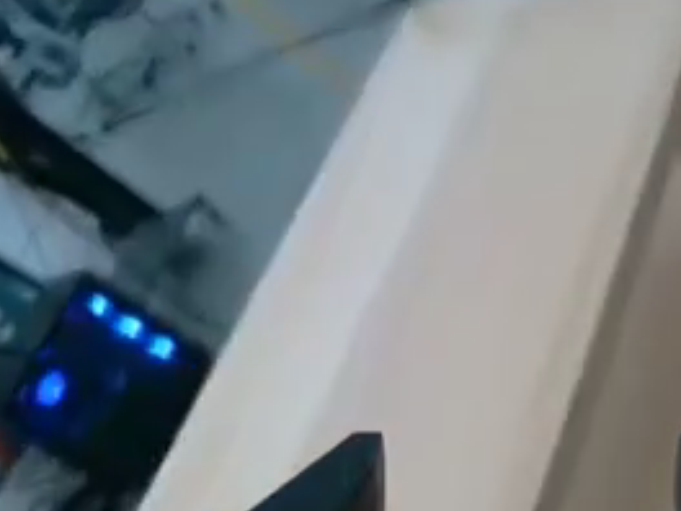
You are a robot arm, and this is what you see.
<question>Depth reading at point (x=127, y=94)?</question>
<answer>4810 millimetres</answer>
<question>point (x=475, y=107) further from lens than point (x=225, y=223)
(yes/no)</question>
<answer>no</answer>
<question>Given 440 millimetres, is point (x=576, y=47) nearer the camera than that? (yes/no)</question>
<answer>yes</answer>
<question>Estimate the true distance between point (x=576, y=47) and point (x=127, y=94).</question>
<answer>4717 millimetres</answer>
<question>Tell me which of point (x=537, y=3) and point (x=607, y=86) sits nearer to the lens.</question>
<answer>point (x=607, y=86)</answer>
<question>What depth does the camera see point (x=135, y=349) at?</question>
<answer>2486 millimetres</answer>
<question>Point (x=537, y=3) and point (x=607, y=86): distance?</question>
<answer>91 millimetres</answer>
